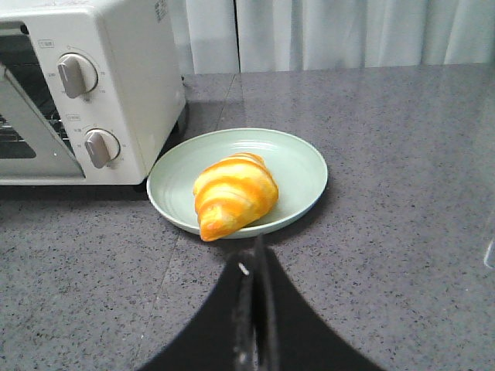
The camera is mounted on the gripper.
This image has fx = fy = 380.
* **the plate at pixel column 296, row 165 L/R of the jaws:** Right.
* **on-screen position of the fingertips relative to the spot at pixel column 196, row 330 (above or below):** Above.
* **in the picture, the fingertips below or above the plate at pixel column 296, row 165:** Below.
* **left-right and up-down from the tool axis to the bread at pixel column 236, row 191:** 1.3 centimetres left, 6.0 centimetres down.
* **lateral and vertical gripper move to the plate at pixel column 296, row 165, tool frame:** 5.5 centimetres right, 7.4 centimetres down.
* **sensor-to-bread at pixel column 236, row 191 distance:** 33.8 centimetres.
